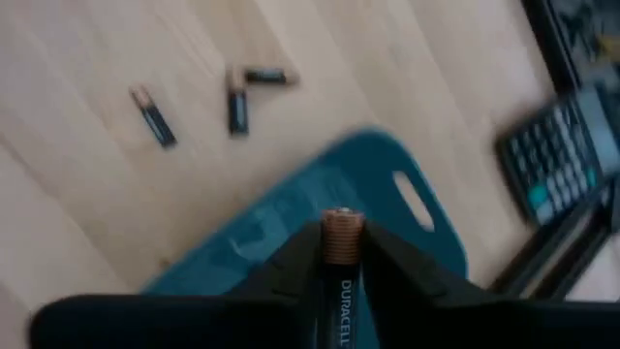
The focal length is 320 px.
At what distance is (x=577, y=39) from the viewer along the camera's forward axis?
1.199ft

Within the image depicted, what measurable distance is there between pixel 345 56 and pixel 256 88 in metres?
0.086

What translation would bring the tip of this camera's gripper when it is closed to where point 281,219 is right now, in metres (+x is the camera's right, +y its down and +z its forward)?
(-0.035, 0.015, 0.137)

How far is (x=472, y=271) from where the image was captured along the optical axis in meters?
0.325

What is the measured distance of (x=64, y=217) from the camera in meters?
0.195

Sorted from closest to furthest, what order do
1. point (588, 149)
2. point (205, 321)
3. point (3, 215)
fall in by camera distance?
point (205, 321)
point (3, 215)
point (588, 149)

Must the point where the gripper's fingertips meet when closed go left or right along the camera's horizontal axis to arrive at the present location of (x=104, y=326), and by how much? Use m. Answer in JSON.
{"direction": "left", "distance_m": 0.034}

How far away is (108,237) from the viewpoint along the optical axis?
0.204 meters

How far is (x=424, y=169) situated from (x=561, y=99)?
193mm

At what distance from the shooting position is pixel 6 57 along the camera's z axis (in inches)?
7.27

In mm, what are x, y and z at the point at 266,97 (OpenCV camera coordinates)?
(-36, -62, 245)

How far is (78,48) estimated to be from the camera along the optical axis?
0.651 ft

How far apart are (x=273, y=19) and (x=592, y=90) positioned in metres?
0.358

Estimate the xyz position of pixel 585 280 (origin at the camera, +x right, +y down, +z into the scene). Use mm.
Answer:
(332, 126, 378)

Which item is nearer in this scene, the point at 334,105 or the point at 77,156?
the point at 77,156

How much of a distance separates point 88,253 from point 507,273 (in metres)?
0.388

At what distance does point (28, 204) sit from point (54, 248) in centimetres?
3.1

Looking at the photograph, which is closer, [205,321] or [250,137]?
[205,321]

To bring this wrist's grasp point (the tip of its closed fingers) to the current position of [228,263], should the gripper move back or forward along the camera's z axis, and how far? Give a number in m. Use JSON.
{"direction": "forward", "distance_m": 0.122}

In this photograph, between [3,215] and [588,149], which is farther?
[588,149]

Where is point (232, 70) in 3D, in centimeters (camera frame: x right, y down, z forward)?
(-6.0, -8.0, 23.5)

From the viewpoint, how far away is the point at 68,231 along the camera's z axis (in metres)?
0.195

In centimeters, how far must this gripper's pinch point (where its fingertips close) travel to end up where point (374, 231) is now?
1.7

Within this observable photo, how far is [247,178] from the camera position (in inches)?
9.38

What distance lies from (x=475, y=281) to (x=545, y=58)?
280 millimetres

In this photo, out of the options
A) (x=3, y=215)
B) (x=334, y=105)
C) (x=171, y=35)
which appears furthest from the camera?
(x=334, y=105)

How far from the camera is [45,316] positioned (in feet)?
0.112
